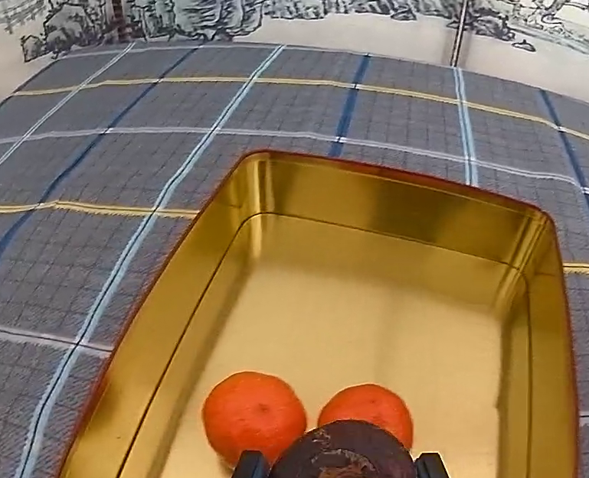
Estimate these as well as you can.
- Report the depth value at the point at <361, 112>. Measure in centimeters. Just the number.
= 41.0
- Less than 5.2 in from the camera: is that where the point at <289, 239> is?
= No
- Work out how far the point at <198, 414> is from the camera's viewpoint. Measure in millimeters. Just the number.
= 199
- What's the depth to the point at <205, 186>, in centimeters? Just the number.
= 32.8
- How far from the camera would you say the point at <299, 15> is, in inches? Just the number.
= 24.3
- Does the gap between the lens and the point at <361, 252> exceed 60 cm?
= No
